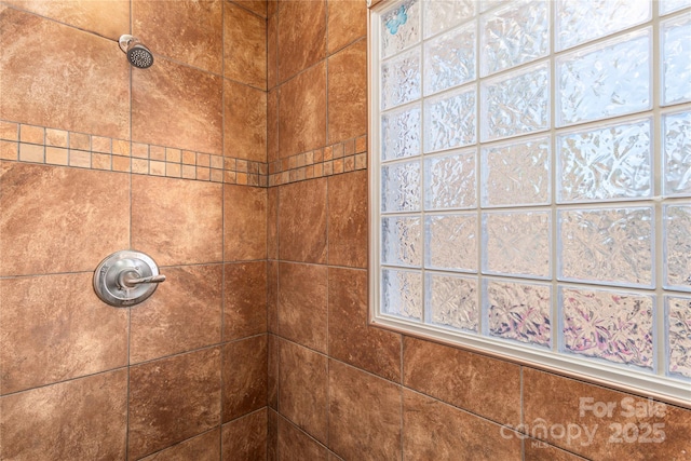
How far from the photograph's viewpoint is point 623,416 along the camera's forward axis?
0.66 metres

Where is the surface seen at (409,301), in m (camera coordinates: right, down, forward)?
(0.20, 0.23, 1.07)

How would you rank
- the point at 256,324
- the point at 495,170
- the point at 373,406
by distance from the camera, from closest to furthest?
the point at 495,170
the point at 373,406
the point at 256,324

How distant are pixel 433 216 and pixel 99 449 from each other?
4.41ft

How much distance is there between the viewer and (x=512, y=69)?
2.76 feet

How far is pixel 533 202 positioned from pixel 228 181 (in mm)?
1161

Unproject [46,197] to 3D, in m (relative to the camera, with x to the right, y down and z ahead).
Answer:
(-0.92, -0.10, 1.05)

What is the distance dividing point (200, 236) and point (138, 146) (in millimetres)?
395

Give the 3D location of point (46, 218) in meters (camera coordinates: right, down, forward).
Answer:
(-0.92, -0.04, 1.05)

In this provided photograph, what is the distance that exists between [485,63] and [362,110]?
1.37 feet

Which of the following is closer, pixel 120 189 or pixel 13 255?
pixel 13 255

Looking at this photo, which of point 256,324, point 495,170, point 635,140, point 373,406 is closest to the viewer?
point 635,140

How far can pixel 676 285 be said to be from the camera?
2.09ft

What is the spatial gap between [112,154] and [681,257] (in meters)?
1.56

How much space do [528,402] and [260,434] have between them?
4.04 ft

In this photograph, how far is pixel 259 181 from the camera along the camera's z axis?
1563mm

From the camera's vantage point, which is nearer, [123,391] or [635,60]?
[635,60]

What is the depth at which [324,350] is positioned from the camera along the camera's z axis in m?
1.30

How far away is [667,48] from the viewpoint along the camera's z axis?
25.3 inches

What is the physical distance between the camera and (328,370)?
1.29 metres

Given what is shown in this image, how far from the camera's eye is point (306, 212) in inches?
54.4

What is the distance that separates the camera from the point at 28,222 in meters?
1.02
